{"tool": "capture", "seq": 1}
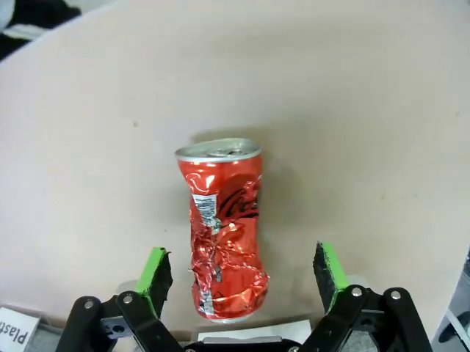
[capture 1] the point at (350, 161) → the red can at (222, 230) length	10.6 cm
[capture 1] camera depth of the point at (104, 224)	21.0 cm
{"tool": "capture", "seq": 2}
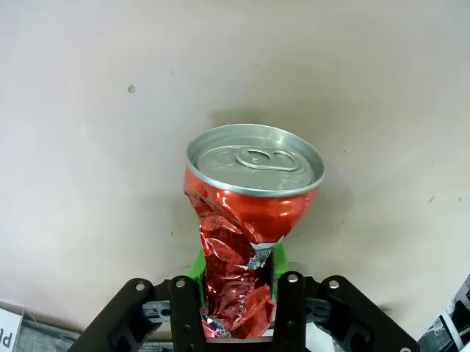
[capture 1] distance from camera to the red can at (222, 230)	16.1 cm
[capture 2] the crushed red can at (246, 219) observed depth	9.4 cm
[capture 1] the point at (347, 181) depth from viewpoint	18.8 cm
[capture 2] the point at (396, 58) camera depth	10.5 cm
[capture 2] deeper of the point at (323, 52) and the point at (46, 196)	The point at (46, 196)
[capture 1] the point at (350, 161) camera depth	18.3 cm
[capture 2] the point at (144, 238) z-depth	15.7 cm
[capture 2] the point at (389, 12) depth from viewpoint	9.3 cm
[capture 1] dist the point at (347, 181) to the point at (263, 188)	6.5 cm
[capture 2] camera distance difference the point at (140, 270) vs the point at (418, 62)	6.8 cm
